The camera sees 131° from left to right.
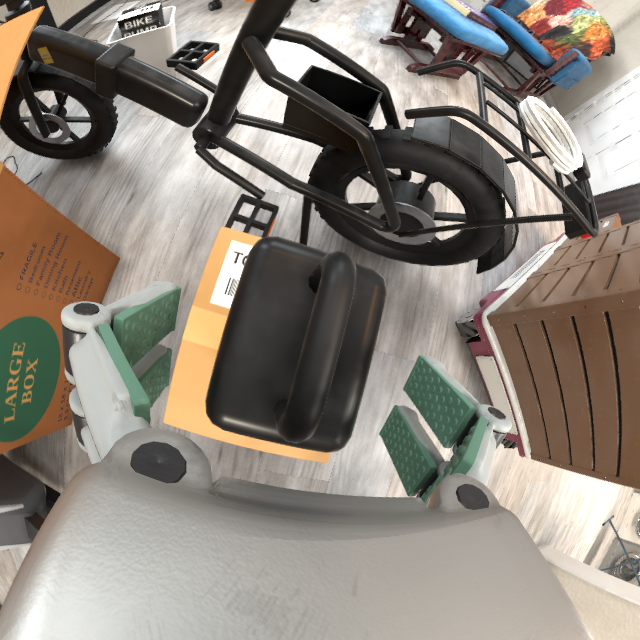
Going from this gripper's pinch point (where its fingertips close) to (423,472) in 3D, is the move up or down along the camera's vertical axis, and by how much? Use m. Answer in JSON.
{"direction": "down", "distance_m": 0.038}

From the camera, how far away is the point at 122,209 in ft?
1.902

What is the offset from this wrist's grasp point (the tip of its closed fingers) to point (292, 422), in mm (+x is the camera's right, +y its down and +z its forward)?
(5, 7, -45)

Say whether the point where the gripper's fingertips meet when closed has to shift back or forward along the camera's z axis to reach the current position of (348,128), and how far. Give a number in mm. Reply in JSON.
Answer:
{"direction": "forward", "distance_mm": 154}

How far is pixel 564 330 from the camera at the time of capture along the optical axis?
40.4cm

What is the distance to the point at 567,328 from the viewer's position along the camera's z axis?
15.57 inches

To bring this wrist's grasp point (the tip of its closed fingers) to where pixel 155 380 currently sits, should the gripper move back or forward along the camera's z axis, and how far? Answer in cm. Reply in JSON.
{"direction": "back", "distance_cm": 2.5}

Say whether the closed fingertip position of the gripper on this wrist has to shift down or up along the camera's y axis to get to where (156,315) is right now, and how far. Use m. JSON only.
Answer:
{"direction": "up", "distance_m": 0.026}

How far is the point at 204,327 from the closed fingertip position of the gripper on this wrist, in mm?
281

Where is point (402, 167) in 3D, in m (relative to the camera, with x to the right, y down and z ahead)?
(0.131, -0.242, 0.388)

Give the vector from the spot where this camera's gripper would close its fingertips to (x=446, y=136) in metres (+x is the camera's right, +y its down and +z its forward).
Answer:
(0.181, -0.268, 0.165)

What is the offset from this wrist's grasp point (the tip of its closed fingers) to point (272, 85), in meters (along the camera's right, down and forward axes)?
(-0.041, -0.289, 0.111)

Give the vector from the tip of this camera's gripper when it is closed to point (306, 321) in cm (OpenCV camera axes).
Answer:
(0.7, -2.3, -0.2)

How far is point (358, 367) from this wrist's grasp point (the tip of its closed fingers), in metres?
0.031

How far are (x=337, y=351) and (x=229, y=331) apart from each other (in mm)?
57

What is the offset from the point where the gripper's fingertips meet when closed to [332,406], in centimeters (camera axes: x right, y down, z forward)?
(1.9, 1.5, -0.4)

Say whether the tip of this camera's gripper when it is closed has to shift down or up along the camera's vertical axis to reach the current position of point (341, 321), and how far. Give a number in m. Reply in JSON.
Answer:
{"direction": "up", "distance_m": 0.024}

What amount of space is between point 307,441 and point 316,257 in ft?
0.279

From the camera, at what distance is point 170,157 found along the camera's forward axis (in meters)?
0.621

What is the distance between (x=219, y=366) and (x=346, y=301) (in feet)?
0.217
